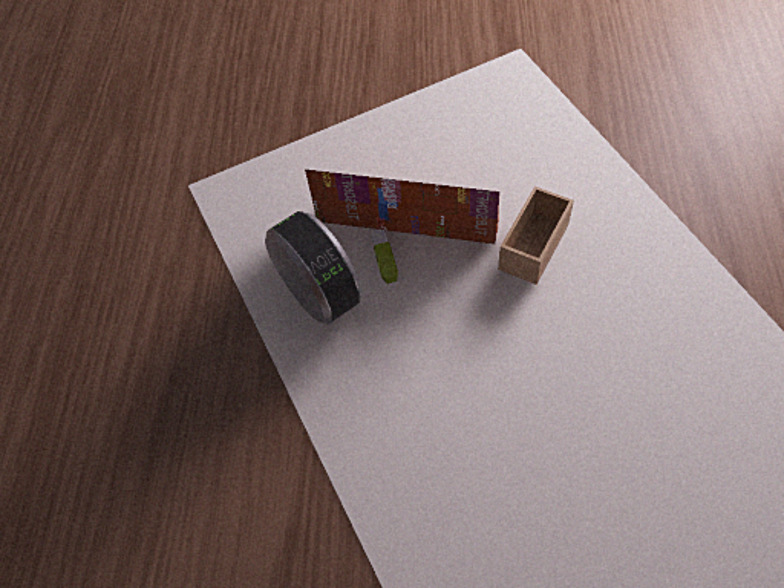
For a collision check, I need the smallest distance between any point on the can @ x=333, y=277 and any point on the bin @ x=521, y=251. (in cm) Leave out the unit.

11.5

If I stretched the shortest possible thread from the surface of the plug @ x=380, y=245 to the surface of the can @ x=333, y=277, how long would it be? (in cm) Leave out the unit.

3.0

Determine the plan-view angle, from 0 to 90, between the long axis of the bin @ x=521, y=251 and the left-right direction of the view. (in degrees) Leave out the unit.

61

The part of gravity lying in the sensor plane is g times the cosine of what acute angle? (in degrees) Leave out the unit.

58

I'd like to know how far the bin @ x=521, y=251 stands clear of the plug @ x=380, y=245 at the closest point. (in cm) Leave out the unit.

8.1

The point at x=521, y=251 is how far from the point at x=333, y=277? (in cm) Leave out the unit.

15.1

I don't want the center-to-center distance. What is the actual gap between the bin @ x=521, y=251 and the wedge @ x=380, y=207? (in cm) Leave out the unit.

1.2

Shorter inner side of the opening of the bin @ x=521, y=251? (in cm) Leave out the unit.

2.9

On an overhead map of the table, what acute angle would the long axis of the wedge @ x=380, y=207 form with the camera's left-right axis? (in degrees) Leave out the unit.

12

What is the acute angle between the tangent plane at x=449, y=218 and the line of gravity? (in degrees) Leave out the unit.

0

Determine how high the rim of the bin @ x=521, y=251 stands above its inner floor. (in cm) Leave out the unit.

3.0

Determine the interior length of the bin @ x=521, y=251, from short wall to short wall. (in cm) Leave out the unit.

6.3

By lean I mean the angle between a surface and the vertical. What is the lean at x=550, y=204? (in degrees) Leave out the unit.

1

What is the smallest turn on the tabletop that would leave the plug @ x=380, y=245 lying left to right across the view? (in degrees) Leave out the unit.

77

